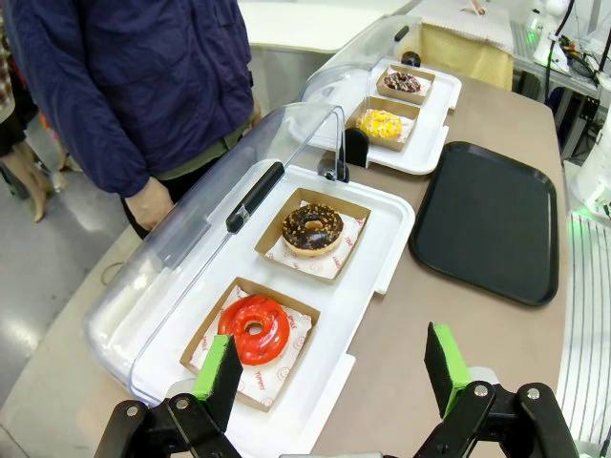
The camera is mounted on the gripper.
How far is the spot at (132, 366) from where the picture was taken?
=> 256 millimetres
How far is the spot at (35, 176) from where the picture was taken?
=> 1830 millimetres
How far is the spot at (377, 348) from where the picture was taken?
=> 428 millimetres
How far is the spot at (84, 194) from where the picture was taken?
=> 1984 millimetres
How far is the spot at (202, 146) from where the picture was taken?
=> 658 millimetres
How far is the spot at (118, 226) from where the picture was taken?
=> 1780 millimetres
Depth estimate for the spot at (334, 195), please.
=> 584 millimetres
